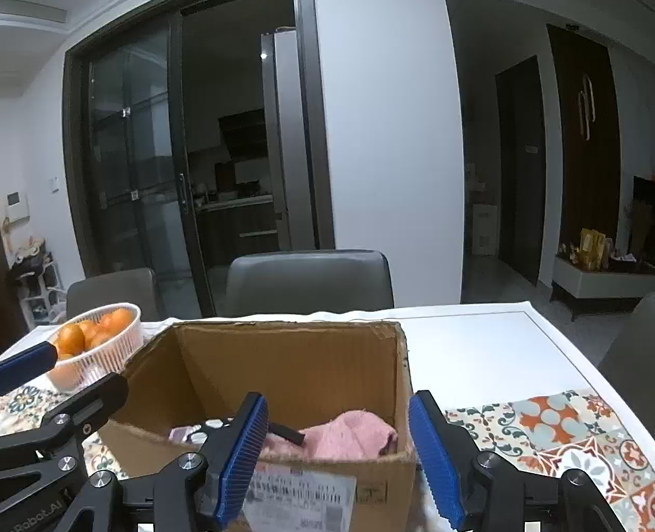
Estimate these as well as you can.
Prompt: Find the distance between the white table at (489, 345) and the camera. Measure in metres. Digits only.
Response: 0.46

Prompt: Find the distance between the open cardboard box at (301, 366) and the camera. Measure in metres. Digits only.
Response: 0.28

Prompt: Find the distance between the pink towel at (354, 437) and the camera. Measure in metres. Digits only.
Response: 0.23

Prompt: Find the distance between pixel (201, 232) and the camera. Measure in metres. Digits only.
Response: 3.41

